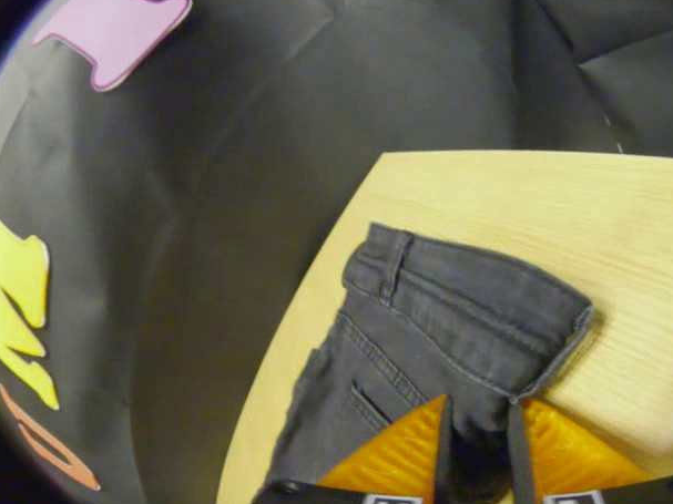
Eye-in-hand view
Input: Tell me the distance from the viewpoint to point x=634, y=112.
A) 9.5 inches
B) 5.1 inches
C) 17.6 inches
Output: C)
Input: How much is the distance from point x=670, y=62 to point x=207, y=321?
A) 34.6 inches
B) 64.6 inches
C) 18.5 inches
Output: A)
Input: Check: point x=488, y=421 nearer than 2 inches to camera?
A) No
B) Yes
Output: A)
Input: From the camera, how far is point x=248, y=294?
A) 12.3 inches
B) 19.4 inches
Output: B)
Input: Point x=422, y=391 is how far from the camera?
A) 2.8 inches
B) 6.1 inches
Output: B)
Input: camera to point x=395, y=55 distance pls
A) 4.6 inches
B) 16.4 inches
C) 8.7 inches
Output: B)
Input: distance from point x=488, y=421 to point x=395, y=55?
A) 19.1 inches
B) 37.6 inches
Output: A)
